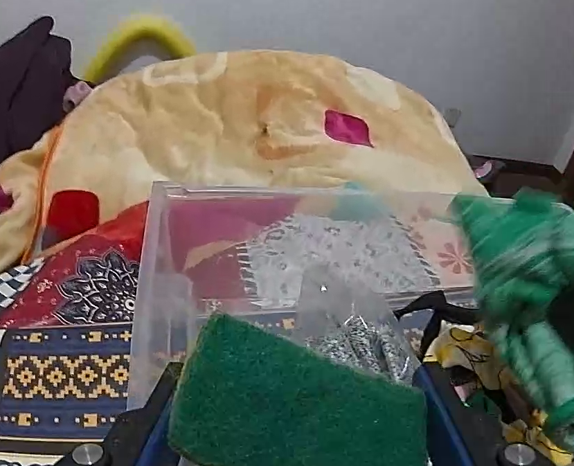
Which one is more in the foreground, pixel (x=554, y=136) or pixel (x=312, y=377)? Reply in plain English.
Answer:
Pixel (x=312, y=377) sits closer.
Work out which of pixel (x=119, y=427) and pixel (x=122, y=70) is closer to the camera. Reply in plain English.
Answer:
Pixel (x=119, y=427) is closest.
Please report the distance between the lens and pixel (x=219, y=9). Reply in plain English.
Answer:
1.268 metres.
Find the distance between pixel (x=181, y=407) and pixel (x=122, y=70). Reply in plain English.
Answer:
About 1.453 metres.
How far away does pixel (x=181, y=407) sit from the point where this was shot? Reply in plain English.
Answer:
It's roughly 0.083 metres from the lens.
If you measured straight from pixel (x=554, y=136) to pixel (x=312, y=377) with a ruler, what would you get? Reply in plain English.
Answer:
About 2.451 metres apart.
Depth reading at pixel (x=158, y=431)? Reply in plain English.
Answer:
I'd estimate 0.082 metres.
How far apart, point to point, are pixel (x=219, y=9) and pixel (x=119, y=427)? Reply in plain English.
Answer:
The distance is about 1.437 metres.
